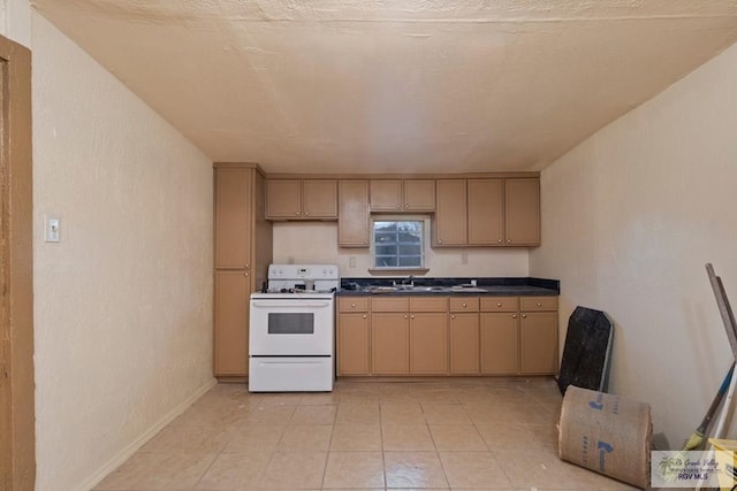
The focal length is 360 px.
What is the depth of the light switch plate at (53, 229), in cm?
160.6
